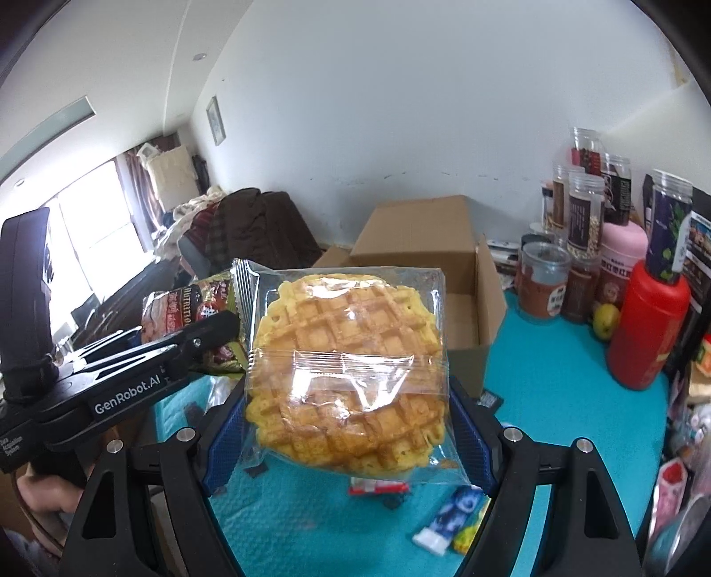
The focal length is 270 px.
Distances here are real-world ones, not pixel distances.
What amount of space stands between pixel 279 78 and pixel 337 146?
18.78 inches

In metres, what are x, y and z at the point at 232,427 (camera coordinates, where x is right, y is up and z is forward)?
(-0.039, -0.041, 0.077)

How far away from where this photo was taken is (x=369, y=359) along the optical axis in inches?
3.66

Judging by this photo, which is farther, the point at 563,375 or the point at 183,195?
the point at 183,195

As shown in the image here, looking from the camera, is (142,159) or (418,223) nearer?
(418,223)

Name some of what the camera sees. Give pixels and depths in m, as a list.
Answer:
- waffle pack (346,368): 0.092 m
- teal table (573,399): 0.235 m

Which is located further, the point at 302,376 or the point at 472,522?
the point at 472,522

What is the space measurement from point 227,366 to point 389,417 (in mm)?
110

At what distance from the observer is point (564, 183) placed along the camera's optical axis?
0.285m

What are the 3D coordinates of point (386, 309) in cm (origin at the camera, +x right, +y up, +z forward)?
(1.4, -0.2, 10.4)

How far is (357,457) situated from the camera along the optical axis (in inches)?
3.20

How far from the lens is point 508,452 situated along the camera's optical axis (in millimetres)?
61

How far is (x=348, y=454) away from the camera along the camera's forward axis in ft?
0.264

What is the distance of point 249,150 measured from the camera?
52.83 inches

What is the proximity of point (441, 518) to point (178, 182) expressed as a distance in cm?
318.3

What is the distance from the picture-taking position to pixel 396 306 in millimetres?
105

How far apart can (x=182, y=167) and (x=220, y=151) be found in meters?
0.898

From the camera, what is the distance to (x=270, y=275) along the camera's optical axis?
0.125 meters
